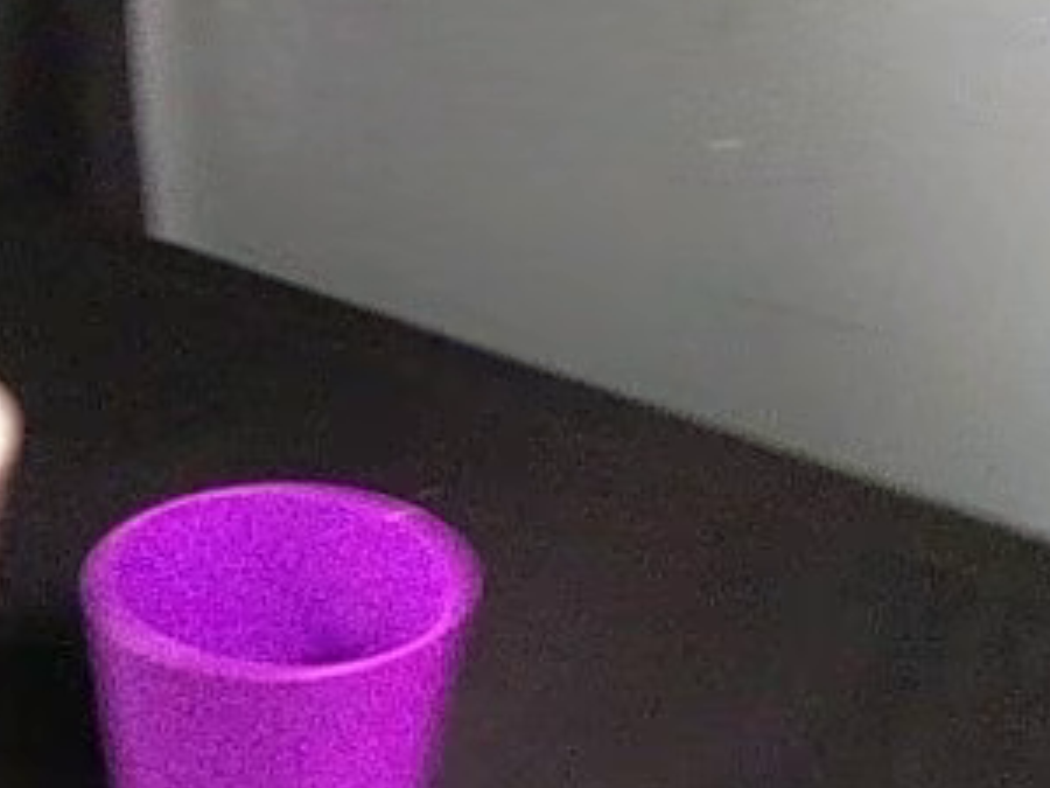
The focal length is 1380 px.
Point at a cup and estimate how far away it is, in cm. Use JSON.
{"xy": [278, 723], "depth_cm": 21.1}
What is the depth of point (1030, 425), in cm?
74.2
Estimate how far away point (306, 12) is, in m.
0.96
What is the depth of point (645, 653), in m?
0.38
